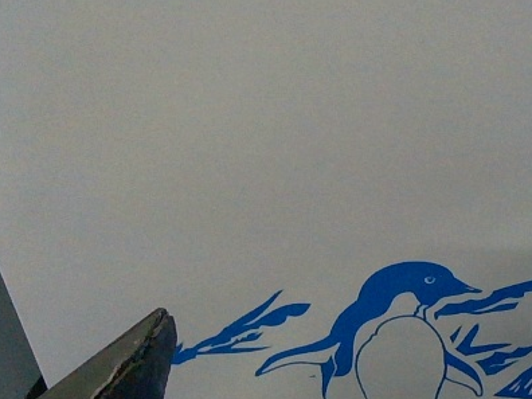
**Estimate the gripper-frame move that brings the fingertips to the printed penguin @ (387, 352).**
The gripper should go 13 mm to the right, 103 mm down and 101 mm forward.

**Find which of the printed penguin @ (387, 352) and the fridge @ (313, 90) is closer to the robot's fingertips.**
It would be the fridge.

